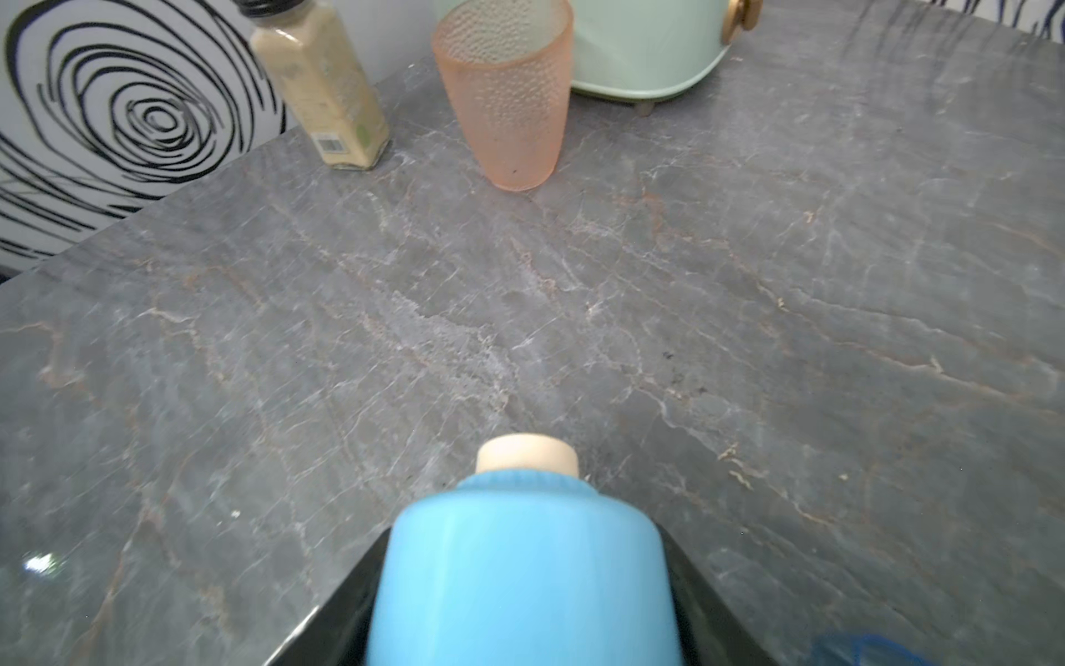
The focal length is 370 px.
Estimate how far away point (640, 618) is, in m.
0.061
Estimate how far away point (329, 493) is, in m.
0.172
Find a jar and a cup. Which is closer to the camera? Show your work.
Jar: pixel (319, 86), depth: about 22.6 cm
Cup: pixel (506, 98), depth: about 18.7 cm
Depths: 18.7 < 22.6
Answer: cup
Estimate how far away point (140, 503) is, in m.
0.182
